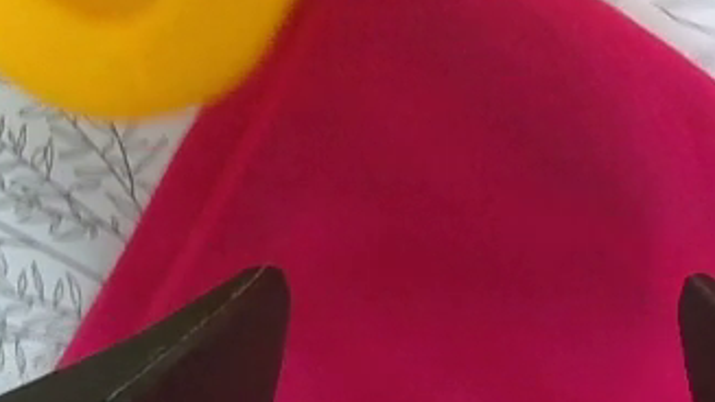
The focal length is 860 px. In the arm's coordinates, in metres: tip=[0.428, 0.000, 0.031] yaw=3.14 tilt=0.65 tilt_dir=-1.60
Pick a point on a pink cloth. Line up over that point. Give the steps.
Pink cloth: pixel (484, 175)
Spot straight below the gripper: (475, 266)
Error right in the picture ≈ 0.002 m
Error up in the picture ≈ 0.018 m
Picture right, in the arm's axes = (cos(yaw), sin(yaw)) = (cos(3.14), sin(3.14)) = (-1.000, 0.002)
Picture up, in the arm's axes = (-sin(yaw), cos(yaw)) = (-0.002, -1.000)
Move = error right × picture right + error up × picture up = 0.002 × (-1.000, 0.002) + 0.018 × (-0.002, -1.000) = (-0.002, -0.018) m
Goal = tip + move = (0.428, 0.000) + (-0.002, -0.018) = (0.426, -0.018) m
Length of the move = √((-0.002)² + (-0.018)²) = 0.018 m
Already lined up (within 0.02 m)? 0.018 < 0.02, so yes
